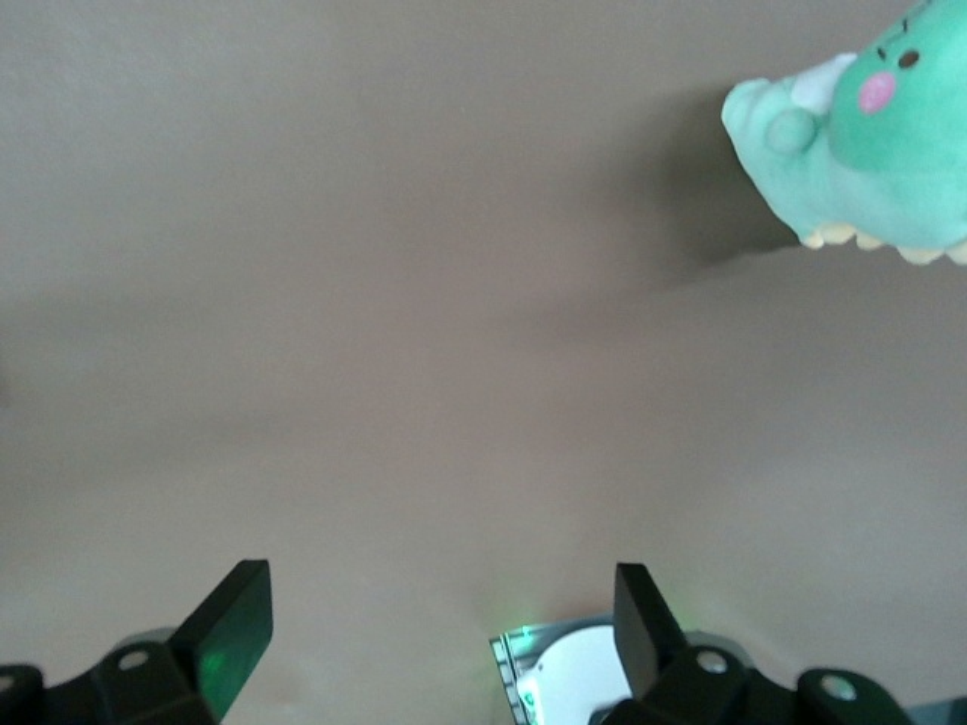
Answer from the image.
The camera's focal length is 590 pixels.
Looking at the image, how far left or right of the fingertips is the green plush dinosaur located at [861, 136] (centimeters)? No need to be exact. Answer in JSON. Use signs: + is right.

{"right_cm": 20}

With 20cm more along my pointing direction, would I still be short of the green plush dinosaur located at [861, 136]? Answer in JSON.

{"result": false}

